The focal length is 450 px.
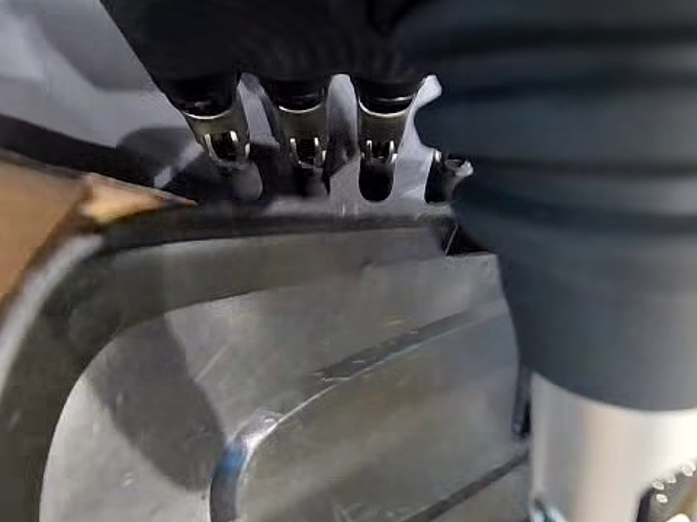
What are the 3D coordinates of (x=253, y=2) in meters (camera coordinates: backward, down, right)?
(-0.069, -0.037, -0.014)

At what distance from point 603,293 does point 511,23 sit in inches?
1.20

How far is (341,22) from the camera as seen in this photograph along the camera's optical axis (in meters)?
0.067

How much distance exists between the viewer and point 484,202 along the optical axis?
6.1cm

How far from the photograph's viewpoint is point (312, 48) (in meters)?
0.079

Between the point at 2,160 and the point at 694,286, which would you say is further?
the point at 2,160

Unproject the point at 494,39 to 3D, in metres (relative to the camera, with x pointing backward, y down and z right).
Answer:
(-0.051, -0.023, 0.015)

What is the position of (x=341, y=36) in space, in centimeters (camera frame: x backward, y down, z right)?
(-7.6, -3.6, -0.1)

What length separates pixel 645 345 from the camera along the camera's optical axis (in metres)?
0.053

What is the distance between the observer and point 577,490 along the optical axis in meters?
0.065

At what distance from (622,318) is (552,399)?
1.7cm

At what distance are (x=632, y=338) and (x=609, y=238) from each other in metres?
0.013

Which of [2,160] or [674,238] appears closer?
[674,238]

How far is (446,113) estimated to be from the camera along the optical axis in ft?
0.203

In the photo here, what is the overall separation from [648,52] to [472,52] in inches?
0.67

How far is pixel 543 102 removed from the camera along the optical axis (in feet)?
0.165

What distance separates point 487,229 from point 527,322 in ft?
0.046

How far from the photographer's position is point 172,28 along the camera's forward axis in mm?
77

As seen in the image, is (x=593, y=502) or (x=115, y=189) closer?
(x=593, y=502)

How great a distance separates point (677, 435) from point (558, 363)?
0.016 m

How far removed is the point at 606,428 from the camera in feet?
0.194
